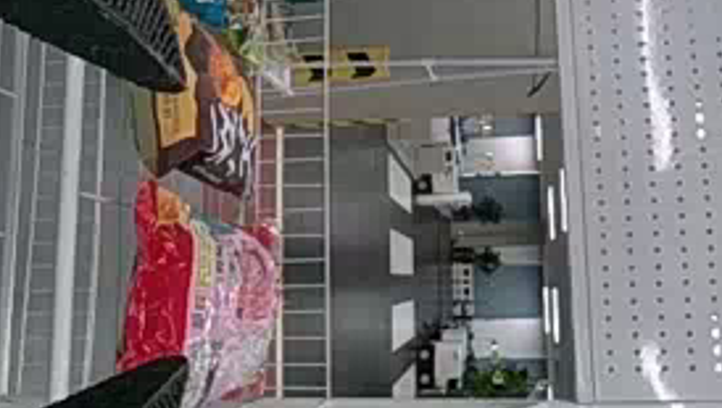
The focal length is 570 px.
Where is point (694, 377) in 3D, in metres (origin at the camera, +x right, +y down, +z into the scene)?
(0.330, 0.172, 0.533)

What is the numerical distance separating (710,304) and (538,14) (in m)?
1.911

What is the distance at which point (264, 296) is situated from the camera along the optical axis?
49.4 cm

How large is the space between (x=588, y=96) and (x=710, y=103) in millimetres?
124

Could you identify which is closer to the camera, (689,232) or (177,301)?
(177,301)

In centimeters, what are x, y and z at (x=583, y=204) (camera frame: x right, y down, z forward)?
(23.4, 0.0, 58.3)

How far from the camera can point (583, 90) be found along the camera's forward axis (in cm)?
59.8

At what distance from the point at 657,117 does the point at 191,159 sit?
1.522ft

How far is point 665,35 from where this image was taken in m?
0.589

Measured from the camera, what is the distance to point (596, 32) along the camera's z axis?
0.603 meters

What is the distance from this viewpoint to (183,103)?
0.414 meters

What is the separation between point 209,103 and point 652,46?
0.459 meters

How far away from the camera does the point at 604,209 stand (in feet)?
1.893

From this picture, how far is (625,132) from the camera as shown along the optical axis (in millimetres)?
584

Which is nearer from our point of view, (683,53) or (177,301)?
(177,301)

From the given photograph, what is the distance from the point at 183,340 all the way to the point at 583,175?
1.386 feet

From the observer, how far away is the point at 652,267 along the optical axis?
55.9cm

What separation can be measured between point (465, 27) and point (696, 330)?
6.410ft

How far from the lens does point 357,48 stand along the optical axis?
7.799 feet

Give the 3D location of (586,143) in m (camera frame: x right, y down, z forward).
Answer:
(0.240, -0.064, 0.591)
